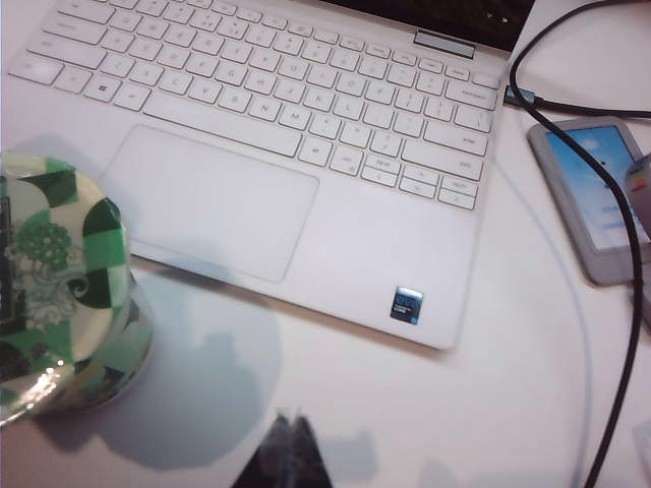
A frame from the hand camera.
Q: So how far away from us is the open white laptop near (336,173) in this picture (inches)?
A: 10 inches
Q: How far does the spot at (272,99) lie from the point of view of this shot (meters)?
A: 0.28 meters
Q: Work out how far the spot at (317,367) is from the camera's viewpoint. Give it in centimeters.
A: 23 centimeters
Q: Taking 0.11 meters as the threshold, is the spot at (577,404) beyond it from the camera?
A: Yep
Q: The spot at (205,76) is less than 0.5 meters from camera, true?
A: Yep
